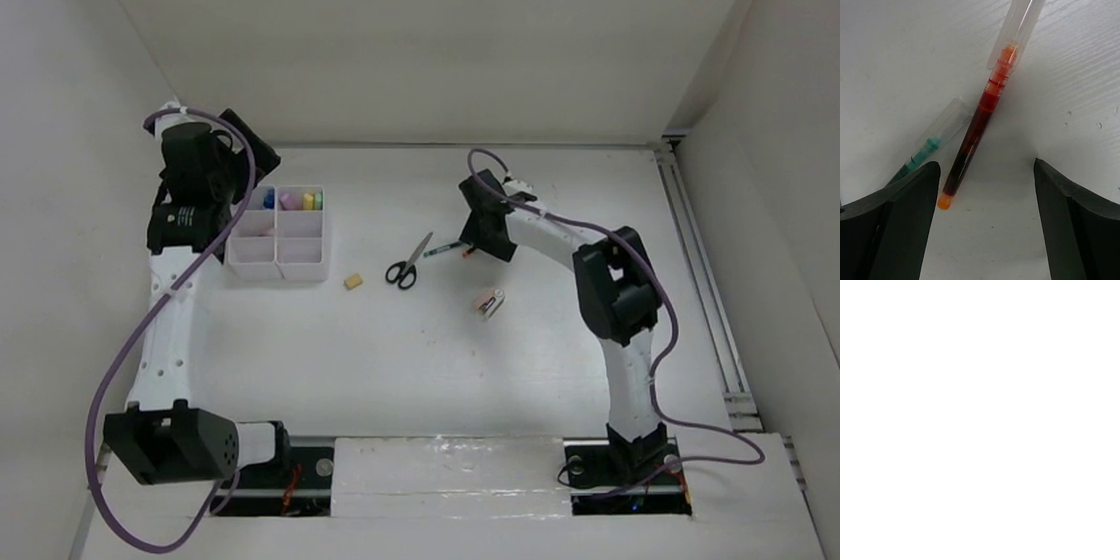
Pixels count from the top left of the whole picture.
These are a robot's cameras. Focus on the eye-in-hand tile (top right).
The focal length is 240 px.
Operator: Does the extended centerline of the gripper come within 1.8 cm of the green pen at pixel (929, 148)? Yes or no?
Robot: no
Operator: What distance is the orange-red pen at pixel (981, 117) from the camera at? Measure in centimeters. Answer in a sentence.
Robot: The orange-red pen at pixel (981, 117) is at a depth of 14.1 cm.
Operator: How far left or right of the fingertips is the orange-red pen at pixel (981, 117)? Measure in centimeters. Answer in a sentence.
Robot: In the left-right direction, the orange-red pen at pixel (981, 117) is displaced from the claw by 0.2 cm left.
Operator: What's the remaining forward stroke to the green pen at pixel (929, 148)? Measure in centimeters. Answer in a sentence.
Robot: To be level with the green pen at pixel (929, 148), the gripper must still advance 1.3 cm.
